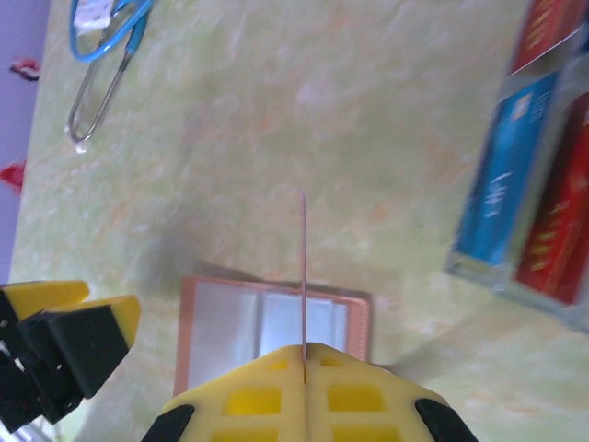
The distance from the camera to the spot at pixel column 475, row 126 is 0.205 m.
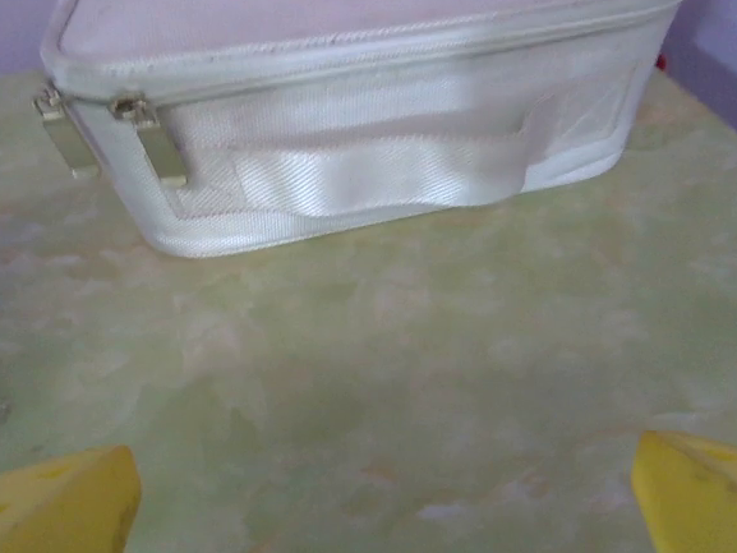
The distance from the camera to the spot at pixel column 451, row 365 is 0.186 m.
